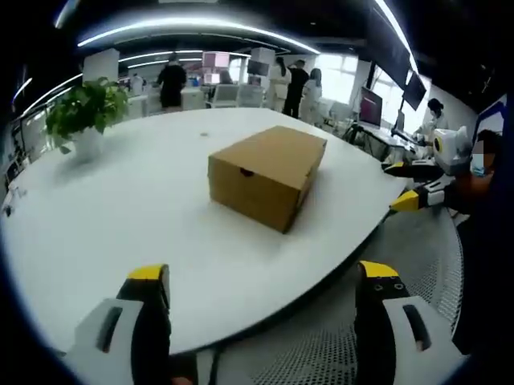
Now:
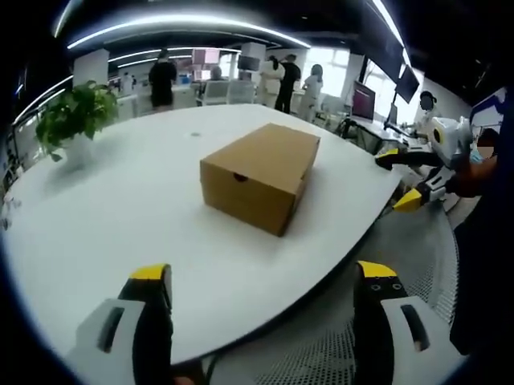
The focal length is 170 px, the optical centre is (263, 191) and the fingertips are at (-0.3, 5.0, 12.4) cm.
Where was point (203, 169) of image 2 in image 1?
[211, 164]
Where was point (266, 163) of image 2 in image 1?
[272, 160]
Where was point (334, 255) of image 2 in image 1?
[337, 255]
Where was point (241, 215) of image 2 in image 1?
[247, 211]
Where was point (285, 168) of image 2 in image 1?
[291, 165]
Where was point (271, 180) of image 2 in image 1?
[276, 175]
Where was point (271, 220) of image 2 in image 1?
[276, 216]
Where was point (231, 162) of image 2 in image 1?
[239, 158]
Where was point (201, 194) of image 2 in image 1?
[208, 190]
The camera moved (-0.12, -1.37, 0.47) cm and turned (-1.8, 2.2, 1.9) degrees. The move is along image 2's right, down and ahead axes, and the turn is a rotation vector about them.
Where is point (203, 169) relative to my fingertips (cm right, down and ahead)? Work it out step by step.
Match in image 1: (211, 164)
Lens distortion: small
With the camera's turn undone = (211, 164) rotated by (1.8, -2.2, -1.9) degrees = (202, 160)
Shift in y = 160 - 169 = -9 px, too small to triangulate
Depth ≈ 25.7 cm
Right of the camera ≈ -9.5 cm
Down from the camera ≈ -3.5 cm
Offset = (right, down, depth) - fingertips = (-9.5, -3.5, 25.7) - (-0.3, 5.0, 12.4) = (-9.2, -8.5, 13.3) cm
Between the fingers? no
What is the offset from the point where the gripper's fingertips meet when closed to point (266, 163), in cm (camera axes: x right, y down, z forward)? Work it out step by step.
Match in image 1: (272, 160)
Lens distortion: small
With the camera's turn undone = (272, 160) rotated by (1.8, -2.2, -1.9) degrees = (264, 154)
Shift in y = 154 - 163 = -9 px, too small to triangulate
Depth ≈ 27.0 cm
Right of the camera = (x - centre x) * depth / focal length = (266 - 263) * 27.0 / 170 = 0.5 cm
Down from the camera = (y - centre y) * depth / focal length = (163 - 191) * 27.0 / 170 = -4.4 cm
Offset = (right, down, depth) - fingertips = (0.5, -4.4, 27.0) - (-0.3, 5.0, 12.4) = (0.8, -9.4, 14.6) cm
Between the fingers? no
